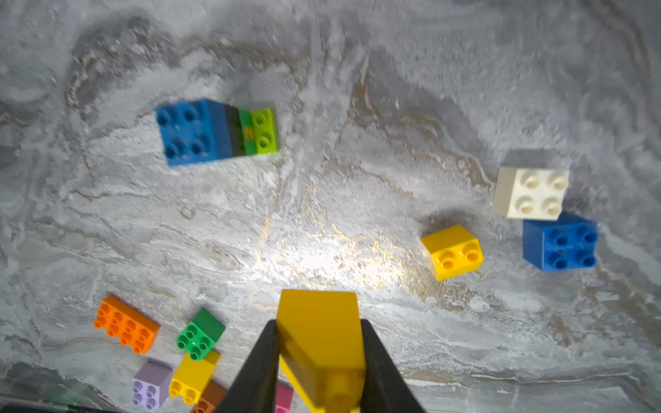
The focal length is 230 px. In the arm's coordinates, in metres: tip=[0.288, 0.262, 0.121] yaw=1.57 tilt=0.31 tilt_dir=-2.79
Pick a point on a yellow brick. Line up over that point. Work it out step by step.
Yellow brick: pixel (318, 339)
Spot straight below the gripper: (322, 334)
Error right in the image ≈ 0.000 m
Error up in the image ≈ 0.008 m, ignoring height (the point only appears below the landing spot because of the viewpoint)
Image right, in the arm's axes = (cos(yaw), sin(yaw)) = (cos(1.57), sin(1.57)) = (0.001, 1.000)
Image up, in the arm's axes = (-sin(yaw), cos(yaw)) = (-1.000, 0.001)
Move = error right * image right + error up * image up = 0.000 * (0.001, 1.000) + 0.008 * (-1.000, 0.001) = (-0.008, 0.000) m
Goal = tip + move = (0.288, 0.262) + (-0.008, 0.000) = (0.280, 0.262) m
Distance to move = sqrt((-0.008)^2 + 0.000^2) = 0.008 m
Lined up before moving (within 0.02 m)? 0.008 < 0.02, so yes
